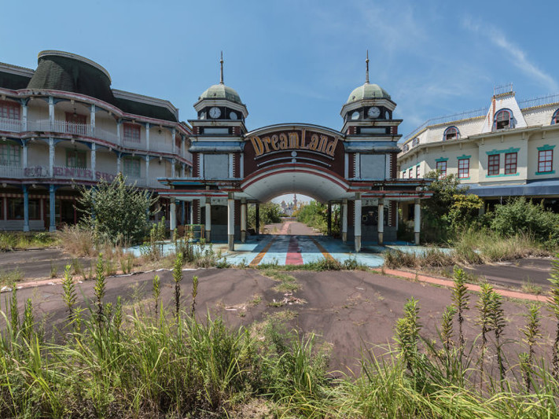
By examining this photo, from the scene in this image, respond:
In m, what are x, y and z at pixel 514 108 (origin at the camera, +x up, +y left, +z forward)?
(8.96, -20.97, 19.47)

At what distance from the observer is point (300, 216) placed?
46.1 meters

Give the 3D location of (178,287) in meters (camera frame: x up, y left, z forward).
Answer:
(-0.93, 1.21, 2.83)

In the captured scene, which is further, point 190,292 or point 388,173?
point 388,173

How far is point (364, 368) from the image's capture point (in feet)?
7.42

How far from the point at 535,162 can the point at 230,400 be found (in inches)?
1103

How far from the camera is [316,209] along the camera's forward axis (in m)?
31.7

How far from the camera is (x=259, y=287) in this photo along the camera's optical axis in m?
6.52

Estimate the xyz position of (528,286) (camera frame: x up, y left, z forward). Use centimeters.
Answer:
(-213, -691, 603)

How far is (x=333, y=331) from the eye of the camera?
419 cm

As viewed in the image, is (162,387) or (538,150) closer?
(162,387)

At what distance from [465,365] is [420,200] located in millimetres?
15544

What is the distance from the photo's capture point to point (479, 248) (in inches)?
433

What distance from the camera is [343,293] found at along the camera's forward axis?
6078 millimetres

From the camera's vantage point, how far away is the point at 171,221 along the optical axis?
15414mm

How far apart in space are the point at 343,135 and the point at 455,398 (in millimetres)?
17857

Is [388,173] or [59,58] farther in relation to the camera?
[59,58]

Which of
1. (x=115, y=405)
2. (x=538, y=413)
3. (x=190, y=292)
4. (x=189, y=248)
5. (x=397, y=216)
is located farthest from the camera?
(x=397, y=216)

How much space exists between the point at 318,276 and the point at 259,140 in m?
12.7

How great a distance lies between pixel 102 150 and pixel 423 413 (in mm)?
27872

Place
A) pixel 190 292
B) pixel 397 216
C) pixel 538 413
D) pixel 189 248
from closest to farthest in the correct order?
pixel 538 413
pixel 190 292
pixel 189 248
pixel 397 216

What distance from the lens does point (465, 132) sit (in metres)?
21.5

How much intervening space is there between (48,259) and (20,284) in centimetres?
487
